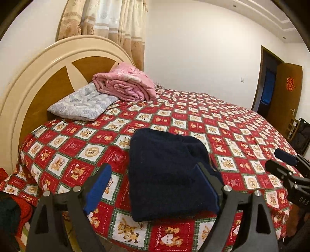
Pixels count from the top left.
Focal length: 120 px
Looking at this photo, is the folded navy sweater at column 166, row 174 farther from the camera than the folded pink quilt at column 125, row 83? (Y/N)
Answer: N.
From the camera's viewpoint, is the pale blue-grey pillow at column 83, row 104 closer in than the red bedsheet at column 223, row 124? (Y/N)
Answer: Y.
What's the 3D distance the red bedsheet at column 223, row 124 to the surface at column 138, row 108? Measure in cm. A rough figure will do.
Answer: Close to 55 centimeters.
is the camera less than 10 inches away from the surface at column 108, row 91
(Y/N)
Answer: N.
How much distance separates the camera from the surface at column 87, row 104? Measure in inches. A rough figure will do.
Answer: Looks like 23 inches.
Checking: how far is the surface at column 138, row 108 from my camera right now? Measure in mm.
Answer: Roughly 719 millimeters from the viewpoint.
